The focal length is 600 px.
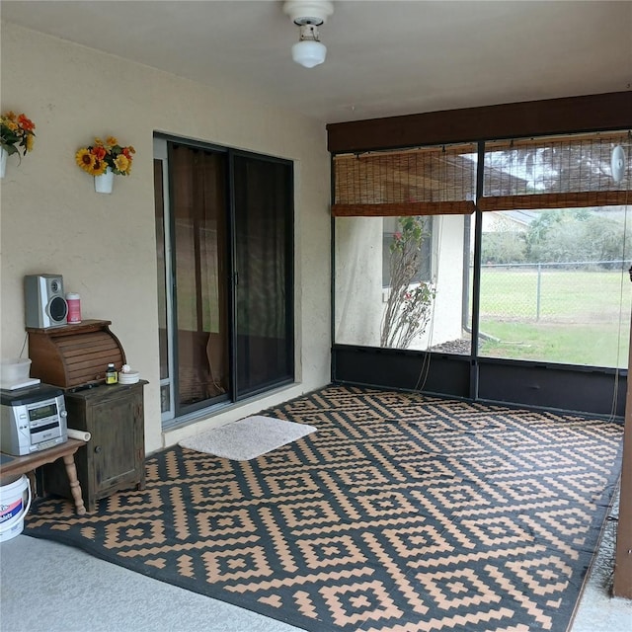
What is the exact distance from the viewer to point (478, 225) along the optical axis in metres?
4.96

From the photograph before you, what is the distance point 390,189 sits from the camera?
529cm

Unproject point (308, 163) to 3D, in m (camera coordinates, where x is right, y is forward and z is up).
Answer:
(-0.06, 5.27, 1.33)

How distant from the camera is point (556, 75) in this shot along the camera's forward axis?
154 inches

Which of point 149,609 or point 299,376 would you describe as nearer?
point 149,609

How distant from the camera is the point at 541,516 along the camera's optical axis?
3.01 meters

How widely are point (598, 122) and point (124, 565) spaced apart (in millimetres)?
4222

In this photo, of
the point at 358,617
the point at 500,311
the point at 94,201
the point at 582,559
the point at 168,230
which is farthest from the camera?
the point at 500,311

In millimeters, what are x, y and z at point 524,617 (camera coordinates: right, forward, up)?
(763, 2209, -1102)

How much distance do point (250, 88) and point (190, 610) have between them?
11.0 ft

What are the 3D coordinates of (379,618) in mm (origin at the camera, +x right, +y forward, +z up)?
(232, 2203, -1102)

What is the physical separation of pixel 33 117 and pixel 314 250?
9.08ft

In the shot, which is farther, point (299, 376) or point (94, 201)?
point (299, 376)

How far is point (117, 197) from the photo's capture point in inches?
140

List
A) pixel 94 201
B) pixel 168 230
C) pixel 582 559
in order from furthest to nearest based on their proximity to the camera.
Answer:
pixel 168 230 > pixel 94 201 > pixel 582 559

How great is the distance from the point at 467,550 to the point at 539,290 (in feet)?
8.77

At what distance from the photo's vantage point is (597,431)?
14.3 ft

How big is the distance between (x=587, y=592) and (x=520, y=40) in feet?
8.79

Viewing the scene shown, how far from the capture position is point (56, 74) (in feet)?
10.5

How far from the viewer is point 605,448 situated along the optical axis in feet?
13.0

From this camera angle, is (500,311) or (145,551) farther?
(500,311)

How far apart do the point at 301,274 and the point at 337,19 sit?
8.58 feet

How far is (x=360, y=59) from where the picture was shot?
353 centimetres
